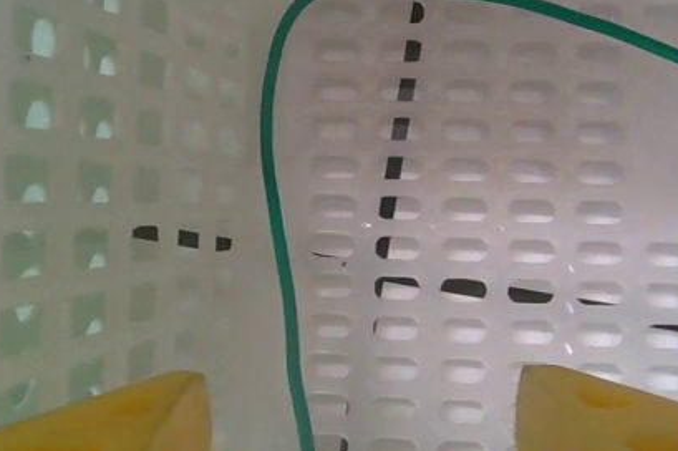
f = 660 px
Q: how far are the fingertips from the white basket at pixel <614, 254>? 8.9 centimetres
